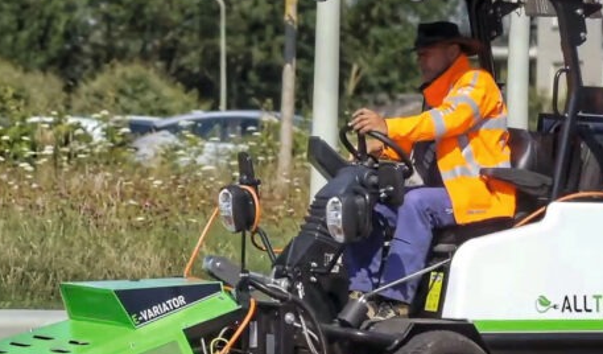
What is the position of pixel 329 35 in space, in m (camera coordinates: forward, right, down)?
(13.45, 0.18, -0.94)

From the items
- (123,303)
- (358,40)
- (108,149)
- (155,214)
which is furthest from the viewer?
(358,40)

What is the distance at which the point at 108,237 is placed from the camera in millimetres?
13535

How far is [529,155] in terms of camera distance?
9502 mm

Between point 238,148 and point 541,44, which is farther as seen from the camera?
point 541,44

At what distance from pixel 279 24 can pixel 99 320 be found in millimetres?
55329

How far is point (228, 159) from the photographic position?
18989mm

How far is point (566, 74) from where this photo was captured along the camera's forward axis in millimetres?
9550

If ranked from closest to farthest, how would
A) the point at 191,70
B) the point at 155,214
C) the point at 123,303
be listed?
1. the point at 123,303
2. the point at 155,214
3. the point at 191,70

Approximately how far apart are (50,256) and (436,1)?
288 centimetres

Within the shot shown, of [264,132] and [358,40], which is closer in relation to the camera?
[264,132]

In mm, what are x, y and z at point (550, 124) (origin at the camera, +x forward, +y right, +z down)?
(9842, 1210, -253)

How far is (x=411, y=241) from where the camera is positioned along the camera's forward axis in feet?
29.4

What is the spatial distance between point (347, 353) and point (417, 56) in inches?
59.3

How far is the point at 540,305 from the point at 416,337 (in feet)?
2.13

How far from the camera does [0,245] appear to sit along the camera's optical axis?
12.7 m

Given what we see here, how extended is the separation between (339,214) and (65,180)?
7.89 metres

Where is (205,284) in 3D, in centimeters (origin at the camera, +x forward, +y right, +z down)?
(888, -42, 47)

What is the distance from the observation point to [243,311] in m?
8.79

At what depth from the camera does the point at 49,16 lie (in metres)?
61.2

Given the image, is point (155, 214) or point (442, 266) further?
point (155, 214)

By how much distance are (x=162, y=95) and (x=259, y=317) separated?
33773 mm

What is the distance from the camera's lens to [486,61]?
998 centimetres
